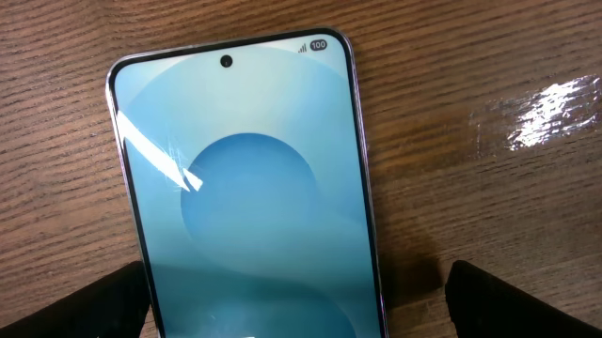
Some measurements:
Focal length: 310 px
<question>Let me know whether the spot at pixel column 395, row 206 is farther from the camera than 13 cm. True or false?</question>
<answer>False</answer>
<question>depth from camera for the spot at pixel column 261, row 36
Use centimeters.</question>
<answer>8.9 cm</answer>
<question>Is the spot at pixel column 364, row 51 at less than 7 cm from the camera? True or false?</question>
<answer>False</answer>
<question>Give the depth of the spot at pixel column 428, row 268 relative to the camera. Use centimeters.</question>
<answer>10.1 cm</answer>
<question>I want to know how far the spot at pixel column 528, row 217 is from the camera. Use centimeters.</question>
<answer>10.0 cm</answer>
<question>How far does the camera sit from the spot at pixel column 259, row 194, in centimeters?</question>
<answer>9.2 cm</answer>
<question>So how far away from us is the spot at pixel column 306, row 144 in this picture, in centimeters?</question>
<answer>9.1 cm</answer>
